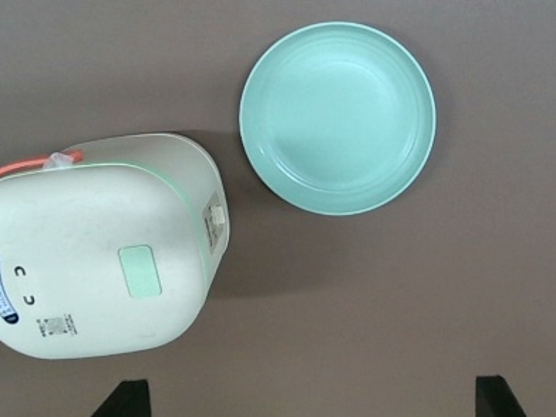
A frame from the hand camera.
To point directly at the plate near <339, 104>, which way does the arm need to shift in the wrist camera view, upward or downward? up
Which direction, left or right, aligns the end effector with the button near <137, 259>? left
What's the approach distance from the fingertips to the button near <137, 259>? 26.7 cm
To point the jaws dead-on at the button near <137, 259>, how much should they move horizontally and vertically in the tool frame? left by 16.0 cm, down by 4.1 cm
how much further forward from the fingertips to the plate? 42.7 cm
